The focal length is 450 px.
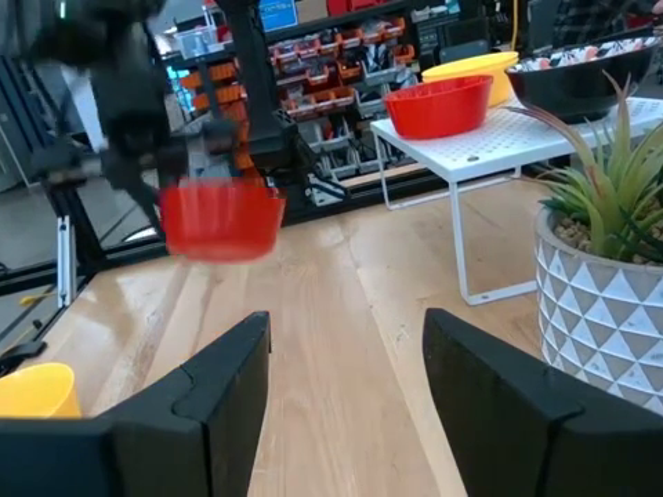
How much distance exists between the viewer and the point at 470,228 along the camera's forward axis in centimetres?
59.1

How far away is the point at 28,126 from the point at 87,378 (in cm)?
41.6

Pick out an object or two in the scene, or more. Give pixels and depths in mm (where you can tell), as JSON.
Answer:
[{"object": "red bowl", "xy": [218, 218]}, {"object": "wooden counter", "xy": [312, 332], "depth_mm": 448}, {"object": "potted plant", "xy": [637, 262], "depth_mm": 237}]

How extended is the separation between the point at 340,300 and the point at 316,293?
0.036m

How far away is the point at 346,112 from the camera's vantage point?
218.0 cm

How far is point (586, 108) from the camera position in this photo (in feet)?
1.299

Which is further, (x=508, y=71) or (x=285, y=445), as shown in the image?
(x=508, y=71)

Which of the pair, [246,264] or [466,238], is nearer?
[466,238]

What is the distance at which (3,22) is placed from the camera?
0.340 meters

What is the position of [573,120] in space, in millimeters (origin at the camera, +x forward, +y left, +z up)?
(415, -216, 114)

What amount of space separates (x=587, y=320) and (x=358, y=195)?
20.33 inches

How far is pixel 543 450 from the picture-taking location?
0.063 metres

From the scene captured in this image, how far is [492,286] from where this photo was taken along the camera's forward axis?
455 mm

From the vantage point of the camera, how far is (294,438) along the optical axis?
0.326 metres

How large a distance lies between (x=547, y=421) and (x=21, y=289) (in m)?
0.883

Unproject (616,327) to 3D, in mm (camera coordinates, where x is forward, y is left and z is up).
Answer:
(237, -144, -40)

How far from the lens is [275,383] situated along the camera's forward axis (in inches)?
15.27

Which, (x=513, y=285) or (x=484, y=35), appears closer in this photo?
(x=513, y=285)
